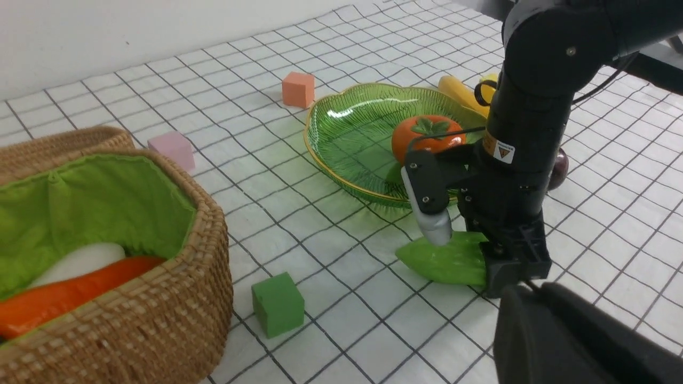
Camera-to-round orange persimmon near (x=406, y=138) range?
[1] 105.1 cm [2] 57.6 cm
2
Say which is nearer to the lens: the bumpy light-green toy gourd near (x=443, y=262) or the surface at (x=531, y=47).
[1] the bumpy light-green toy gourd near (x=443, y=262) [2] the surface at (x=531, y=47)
2
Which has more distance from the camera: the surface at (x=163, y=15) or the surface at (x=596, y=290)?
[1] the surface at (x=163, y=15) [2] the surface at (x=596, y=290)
1
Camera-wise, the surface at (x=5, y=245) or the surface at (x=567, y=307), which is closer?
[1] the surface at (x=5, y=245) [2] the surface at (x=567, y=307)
2
